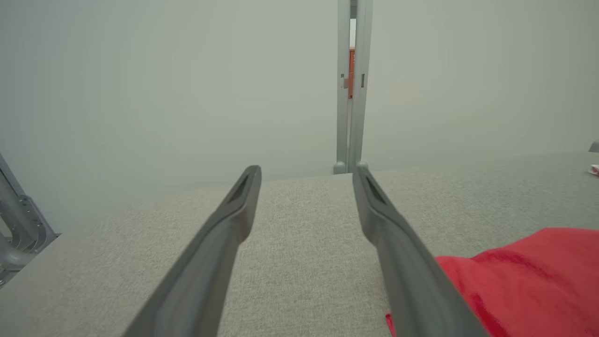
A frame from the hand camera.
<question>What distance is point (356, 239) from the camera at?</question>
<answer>10.1 inches</answer>
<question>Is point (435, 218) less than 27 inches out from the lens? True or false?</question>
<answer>true</answer>
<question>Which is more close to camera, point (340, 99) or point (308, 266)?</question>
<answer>point (308, 266)</answer>
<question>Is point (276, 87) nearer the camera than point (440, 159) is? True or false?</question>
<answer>true</answer>
